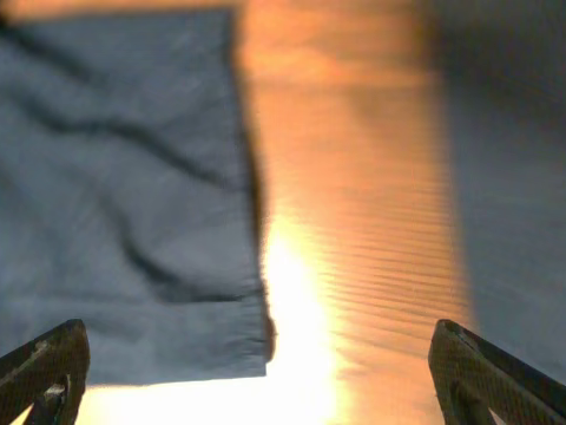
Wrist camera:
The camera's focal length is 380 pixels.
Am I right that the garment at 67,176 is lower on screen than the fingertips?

no

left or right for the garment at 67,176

left

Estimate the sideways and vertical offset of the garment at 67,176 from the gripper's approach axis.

left: 14.2 cm; down: 2.3 cm

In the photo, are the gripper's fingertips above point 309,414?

yes

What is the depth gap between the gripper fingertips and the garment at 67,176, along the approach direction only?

about 19.6 cm

